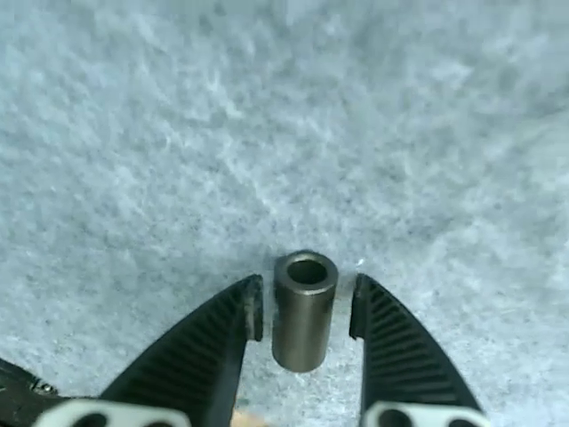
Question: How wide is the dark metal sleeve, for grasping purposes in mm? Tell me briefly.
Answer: A gripper closing on the dark metal sleeve needs an opening of about 16 mm.

